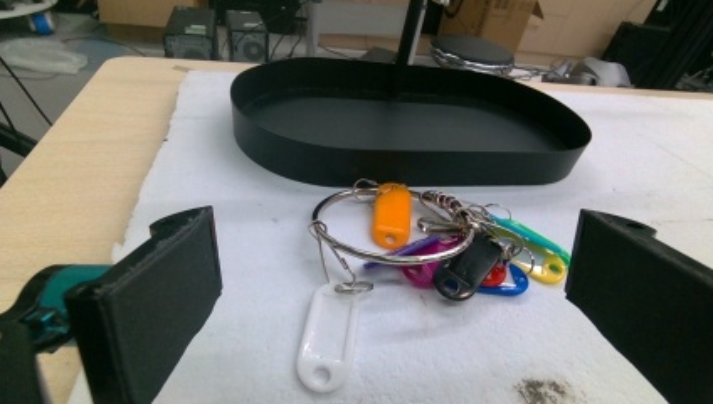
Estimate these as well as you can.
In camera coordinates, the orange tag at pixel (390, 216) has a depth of 22 cm.
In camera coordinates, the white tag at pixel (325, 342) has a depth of 16 cm.
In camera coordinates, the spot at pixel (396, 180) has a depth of 25 cm.
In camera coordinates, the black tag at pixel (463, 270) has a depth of 18 cm.
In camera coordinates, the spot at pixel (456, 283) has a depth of 18 cm.
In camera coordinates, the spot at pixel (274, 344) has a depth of 15 cm.
